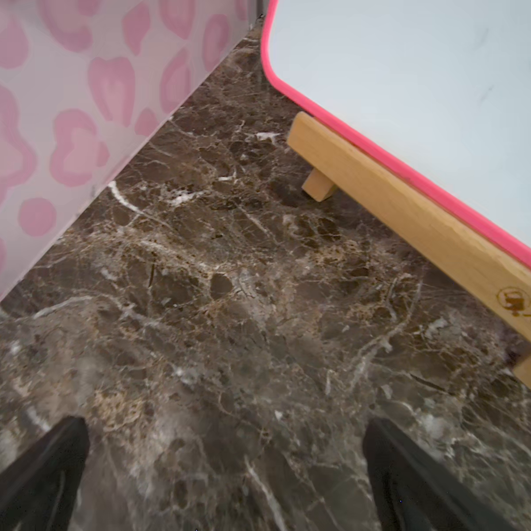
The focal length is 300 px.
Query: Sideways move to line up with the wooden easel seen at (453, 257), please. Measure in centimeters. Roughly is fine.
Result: right by 10
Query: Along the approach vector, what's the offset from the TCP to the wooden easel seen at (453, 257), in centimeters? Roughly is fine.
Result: 6
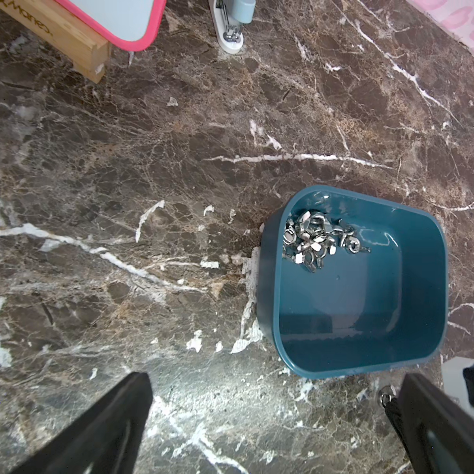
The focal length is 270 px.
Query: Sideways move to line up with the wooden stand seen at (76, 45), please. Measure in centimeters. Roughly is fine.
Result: left by 13
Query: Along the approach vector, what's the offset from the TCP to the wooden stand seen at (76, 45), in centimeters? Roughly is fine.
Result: 15
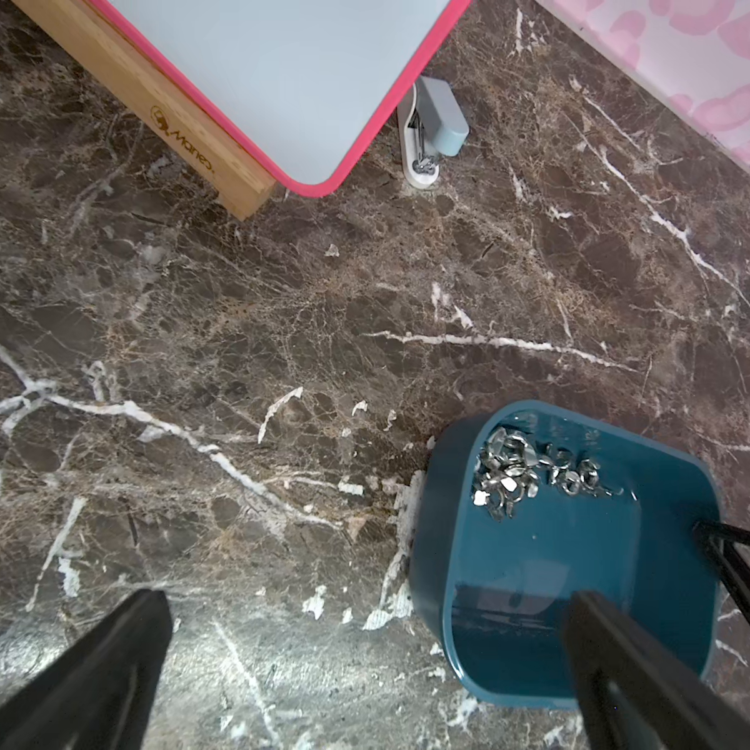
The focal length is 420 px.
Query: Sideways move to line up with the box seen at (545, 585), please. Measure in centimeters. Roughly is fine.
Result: right by 14
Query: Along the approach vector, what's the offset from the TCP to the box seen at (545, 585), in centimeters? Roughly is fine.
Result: 16
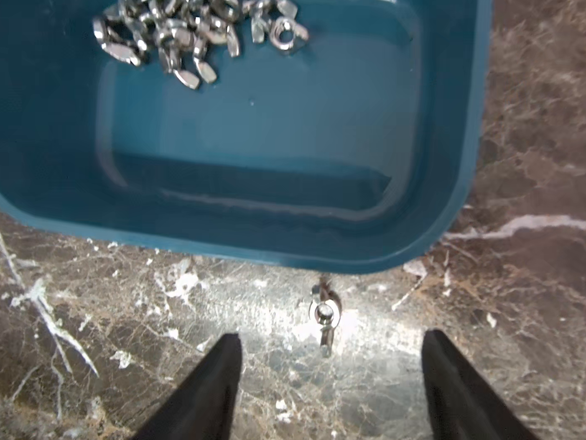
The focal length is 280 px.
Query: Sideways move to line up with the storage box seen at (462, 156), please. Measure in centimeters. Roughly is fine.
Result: right by 5
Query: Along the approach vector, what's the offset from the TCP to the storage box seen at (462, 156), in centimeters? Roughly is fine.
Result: 4
